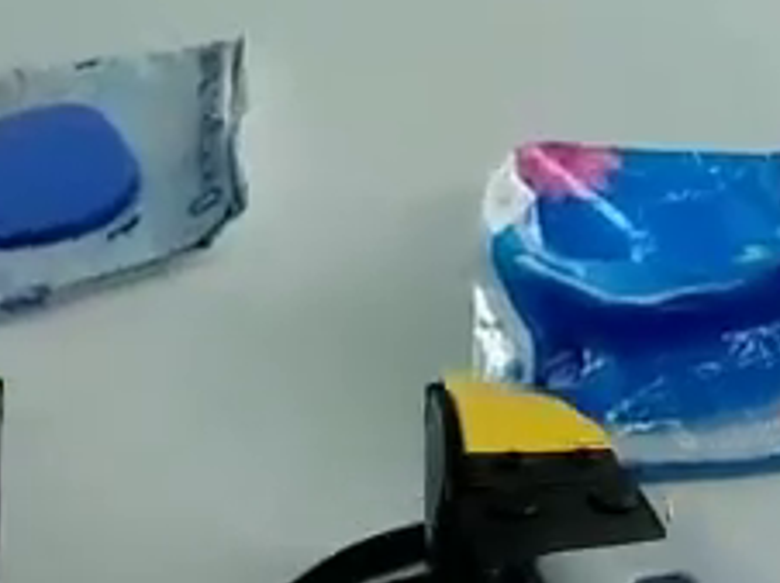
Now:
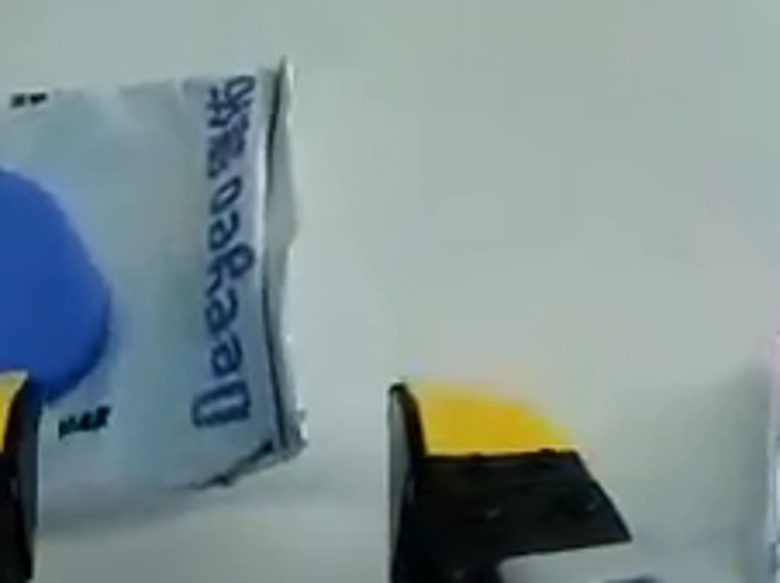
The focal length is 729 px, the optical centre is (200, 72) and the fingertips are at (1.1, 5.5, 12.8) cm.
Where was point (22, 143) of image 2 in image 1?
[85, 89]
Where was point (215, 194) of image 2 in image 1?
[204, 104]
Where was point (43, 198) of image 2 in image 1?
[101, 119]
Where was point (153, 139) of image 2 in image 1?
[167, 82]
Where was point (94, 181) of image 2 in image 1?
[132, 108]
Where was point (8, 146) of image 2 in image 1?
[75, 91]
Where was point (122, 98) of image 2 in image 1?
[148, 61]
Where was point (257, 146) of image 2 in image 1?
[226, 85]
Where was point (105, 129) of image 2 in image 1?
[138, 78]
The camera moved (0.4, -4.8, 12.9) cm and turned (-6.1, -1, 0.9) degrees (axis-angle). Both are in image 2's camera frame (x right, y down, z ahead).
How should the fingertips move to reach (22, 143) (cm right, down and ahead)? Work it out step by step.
Match in image 1: (85, 89)
Lens distortion: small
With the camera's turn undone = (85, 89) rotated by (6.1, 1, -0.9) degrees = (97, 13)
Shift in y = 13 − 143 = -130 px
Pixels from centre = 13 − 72 = -59 px
Depth = (focal length × move down − pixels from centre × move ahead) / shift = (729 × (-4.8) − (-59) × 12.9) / (-130) = (-3499.2 − (-761.1)) / (-130) = -2738.1 / (-130) = 21.1 cm
Right of the camera ≈ -5.3 cm
Down from the camera ≈ 2.1 cm
Offset = (right, down, depth) − fingertips = (-5.3, 2.1, 21.1) − (1.1, 5.5, 12.8) = (-6.4, -3.4, 8.3) cm
Between the fingers? no
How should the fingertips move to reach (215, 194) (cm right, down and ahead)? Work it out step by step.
Match in image 1: (204, 104)
Lens distortion: small
With the camera's turn undone = (204, 104) rotated by (6.1, 1, -0.9) degrees = (217, 26)
Shift in y = 26 − 194 = -168 px
Pixels from centre = 26 − 72 = -46 px
Depth = (focal length × move down − pixels from centre × move ahead) / shift = (729 × (-4.8) − (-46) × 12.9) / (-168) = (-3499.2 − (-593.4)) / (-168) = -2905.8 / (-168) = 17.3 cm
Right of the camera = (x − centre x) × depth / focal length = (215 − 200) × 17.3 / 729 = 0.4 cm
Down from the camera = (y − centre y) × depth / focal length = (194 − 72) × 17.3 / 729 = 2.9 cm
Offset = (right, down, depth) − fingertips = (0.4, 2.9, 17.3) − (1.1, 5.5, 12.8) = (-0.7, -2.6, 4.5) cm
Between the fingers? no
